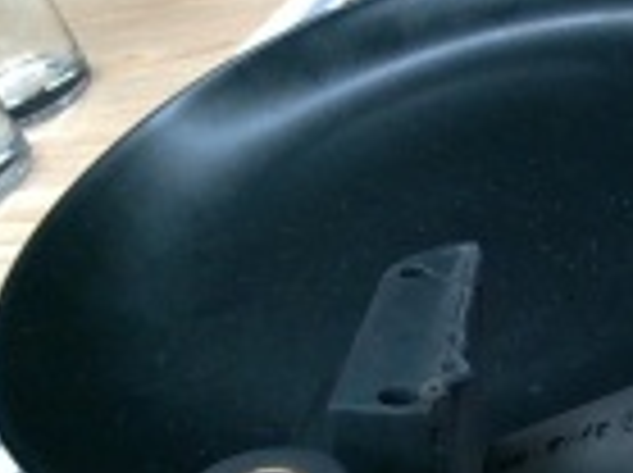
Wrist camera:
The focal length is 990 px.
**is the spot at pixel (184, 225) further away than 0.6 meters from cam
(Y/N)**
N

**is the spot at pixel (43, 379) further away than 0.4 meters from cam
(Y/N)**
N

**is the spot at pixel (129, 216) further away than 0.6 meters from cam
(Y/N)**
N

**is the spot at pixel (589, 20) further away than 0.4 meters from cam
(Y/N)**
N

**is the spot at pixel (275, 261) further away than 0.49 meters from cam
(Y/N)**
N

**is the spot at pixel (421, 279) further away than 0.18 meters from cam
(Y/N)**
N

